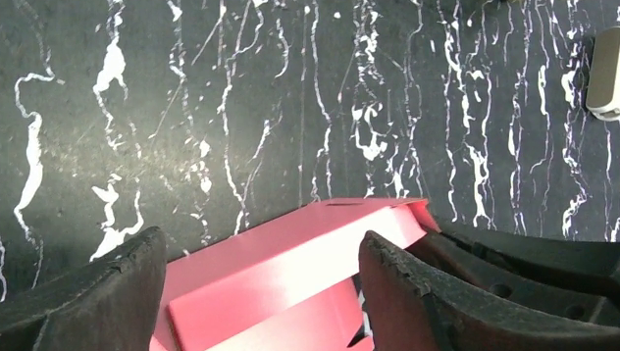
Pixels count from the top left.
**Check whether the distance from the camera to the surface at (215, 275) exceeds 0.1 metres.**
yes

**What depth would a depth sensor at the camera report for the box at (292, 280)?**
0.185 metres

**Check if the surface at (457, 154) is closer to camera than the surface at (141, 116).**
no

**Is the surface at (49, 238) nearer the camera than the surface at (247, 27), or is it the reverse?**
the surface at (49, 238)

